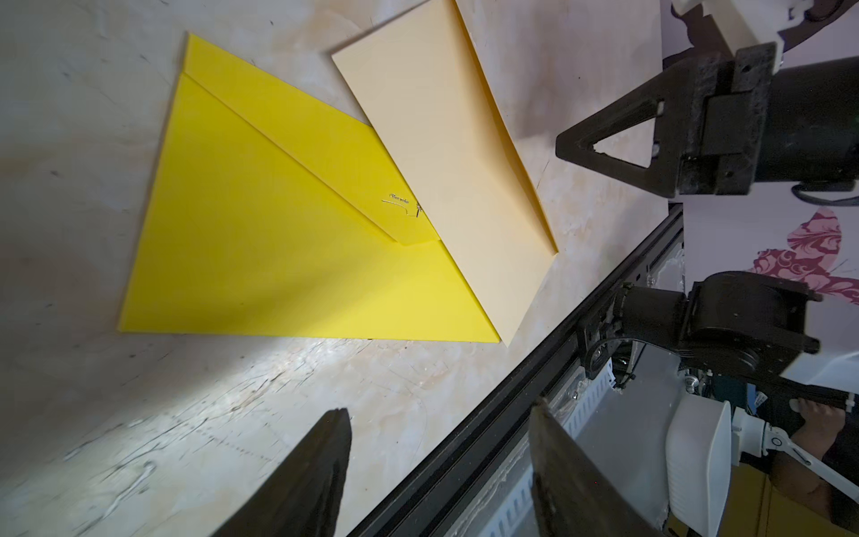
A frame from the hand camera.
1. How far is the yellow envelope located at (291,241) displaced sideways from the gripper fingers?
Just about 6.8 centimetres left.
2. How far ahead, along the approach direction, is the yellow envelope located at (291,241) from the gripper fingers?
The yellow envelope located at (291,241): 7.0 centimetres.
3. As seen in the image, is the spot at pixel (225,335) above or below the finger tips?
The spot at pixel (225,335) appears above the finger tips in the image.
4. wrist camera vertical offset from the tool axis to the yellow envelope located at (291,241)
You need 2.9 centimetres up.
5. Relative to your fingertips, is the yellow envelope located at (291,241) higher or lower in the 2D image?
In the 2D image, the yellow envelope located at (291,241) appears higher than the fingertips.
